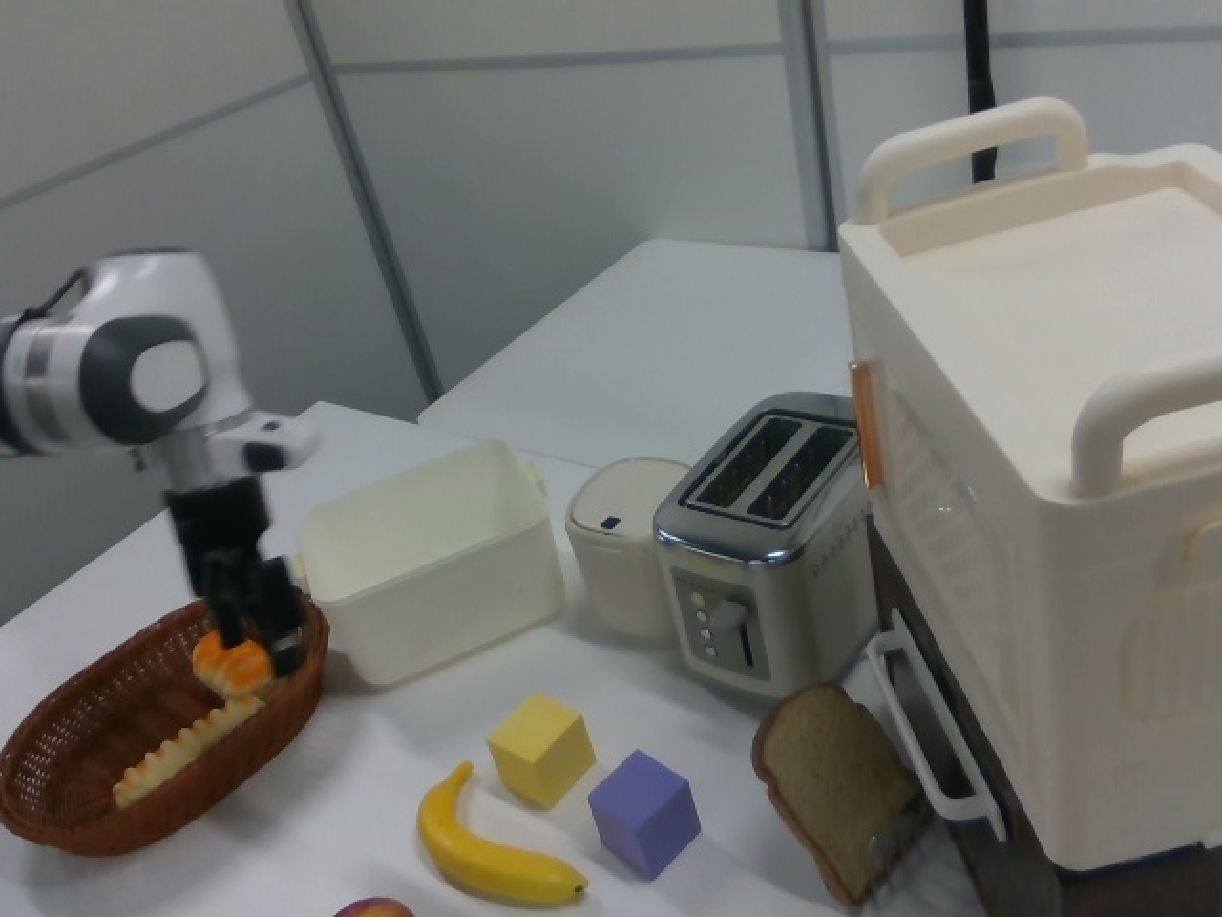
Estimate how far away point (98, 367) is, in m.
0.771
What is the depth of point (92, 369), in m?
0.769
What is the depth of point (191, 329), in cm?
85.7
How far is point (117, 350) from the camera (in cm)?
78.0
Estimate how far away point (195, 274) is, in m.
0.867
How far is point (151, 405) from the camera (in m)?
0.797
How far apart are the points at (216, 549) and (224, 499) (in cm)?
4.1
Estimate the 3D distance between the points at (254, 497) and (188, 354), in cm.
14.4
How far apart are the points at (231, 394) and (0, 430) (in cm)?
16.4
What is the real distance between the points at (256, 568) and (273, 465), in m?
0.082
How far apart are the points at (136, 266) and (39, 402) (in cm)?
12.4
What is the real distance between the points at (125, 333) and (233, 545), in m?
0.201
